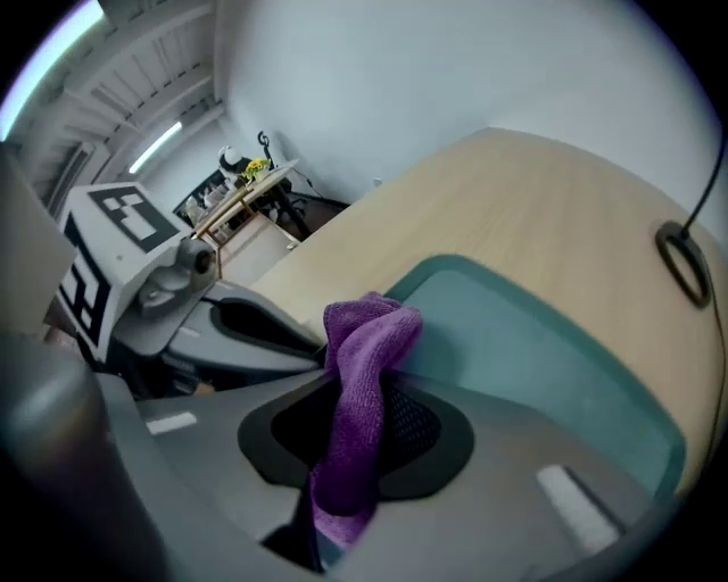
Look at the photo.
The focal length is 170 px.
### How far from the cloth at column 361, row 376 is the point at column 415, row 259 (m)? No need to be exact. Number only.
0.12

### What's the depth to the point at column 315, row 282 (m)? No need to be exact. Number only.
0.19

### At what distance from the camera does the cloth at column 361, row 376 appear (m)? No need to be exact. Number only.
0.08

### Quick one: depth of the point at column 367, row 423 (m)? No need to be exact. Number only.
0.07

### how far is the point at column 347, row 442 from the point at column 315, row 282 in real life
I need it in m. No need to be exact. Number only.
0.16

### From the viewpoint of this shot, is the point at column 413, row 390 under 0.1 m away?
yep

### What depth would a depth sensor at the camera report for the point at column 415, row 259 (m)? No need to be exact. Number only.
0.17

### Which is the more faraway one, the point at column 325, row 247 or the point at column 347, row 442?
point at column 325, row 247

